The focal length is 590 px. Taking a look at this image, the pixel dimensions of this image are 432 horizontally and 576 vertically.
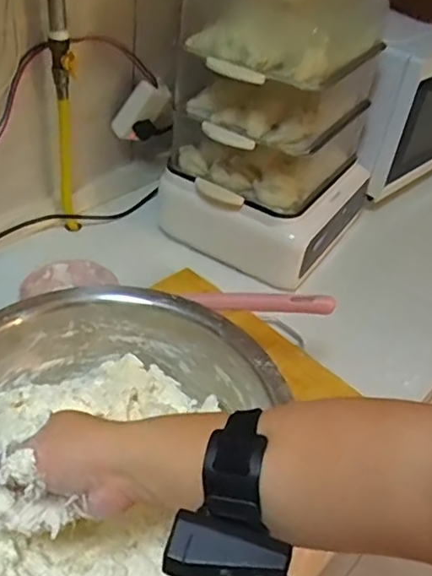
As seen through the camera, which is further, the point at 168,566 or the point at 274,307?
the point at 274,307

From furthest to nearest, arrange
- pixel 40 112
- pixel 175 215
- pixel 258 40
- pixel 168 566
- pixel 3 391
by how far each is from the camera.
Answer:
1. pixel 175 215
2. pixel 40 112
3. pixel 258 40
4. pixel 3 391
5. pixel 168 566

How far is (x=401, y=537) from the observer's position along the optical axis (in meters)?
0.34

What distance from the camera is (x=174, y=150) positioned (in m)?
0.89

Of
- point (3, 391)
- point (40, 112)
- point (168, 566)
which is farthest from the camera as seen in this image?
point (40, 112)

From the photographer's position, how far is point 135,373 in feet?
2.10

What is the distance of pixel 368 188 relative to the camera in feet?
3.46

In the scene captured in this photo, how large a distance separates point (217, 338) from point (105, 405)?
13.5cm

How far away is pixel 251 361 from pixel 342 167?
444mm

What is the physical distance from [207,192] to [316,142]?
0.570 feet

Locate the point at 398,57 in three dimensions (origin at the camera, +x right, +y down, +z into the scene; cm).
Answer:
(27.0, -34.0, 88.0)

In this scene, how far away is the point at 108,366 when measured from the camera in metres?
0.66

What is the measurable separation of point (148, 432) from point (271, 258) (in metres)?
0.51

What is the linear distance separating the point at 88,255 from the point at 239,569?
72.0 centimetres

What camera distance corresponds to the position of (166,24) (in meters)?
0.90

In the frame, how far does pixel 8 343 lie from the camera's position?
0.62 metres

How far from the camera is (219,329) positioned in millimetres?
630

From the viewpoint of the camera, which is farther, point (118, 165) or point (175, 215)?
point (118, 165)

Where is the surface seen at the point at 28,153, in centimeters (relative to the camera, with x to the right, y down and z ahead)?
(-27.4, -19.6, 85.3)

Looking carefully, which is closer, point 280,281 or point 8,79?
point 8,79

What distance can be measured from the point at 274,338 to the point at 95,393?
0.864 ft

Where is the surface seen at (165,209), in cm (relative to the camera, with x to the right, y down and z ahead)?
(-7.8, -12.3, 91.7)

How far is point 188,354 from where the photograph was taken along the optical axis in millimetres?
660
